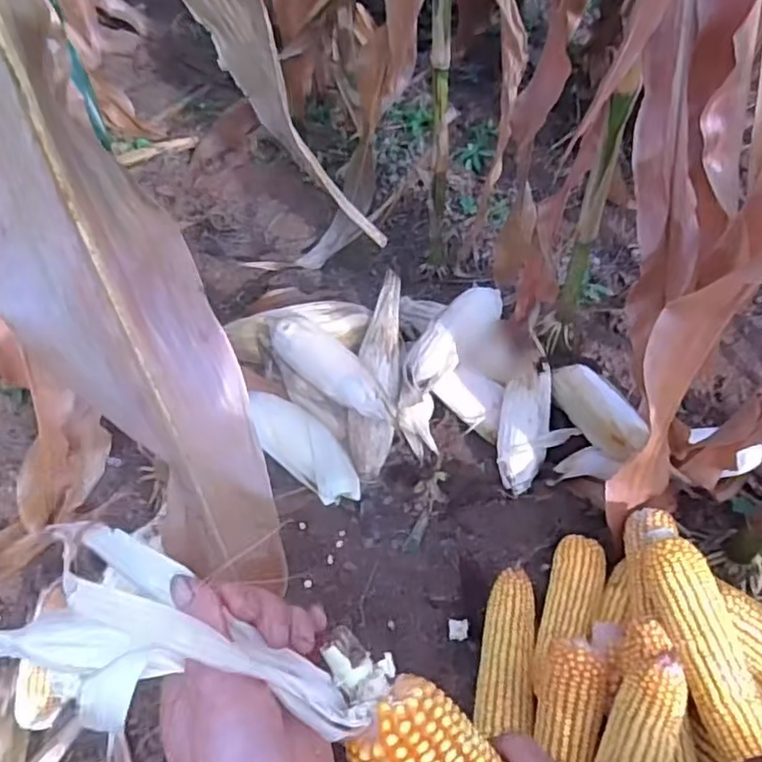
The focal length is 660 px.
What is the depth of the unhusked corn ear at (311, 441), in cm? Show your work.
Opposite edges: (248, 396), (360, 495)
Actual size ≈ 21.0 cm
Apparent size = √((360 - 248)² + (495 - 396)²) = 149 px
Distance = focal length × actual size / apparent size = 660 × 21.0 / 149 = 93.0 cm
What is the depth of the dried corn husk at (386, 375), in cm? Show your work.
Opposite edges: (386, 270), (365, 483)
Actual size ≈ 31.8 cm
Apparent size = √((386 - 365)² + (483 - 270)²) = 214 px
Distance = focal length × actual size / apparent size = 660 × 31.8 / 214 = 98.1 cm
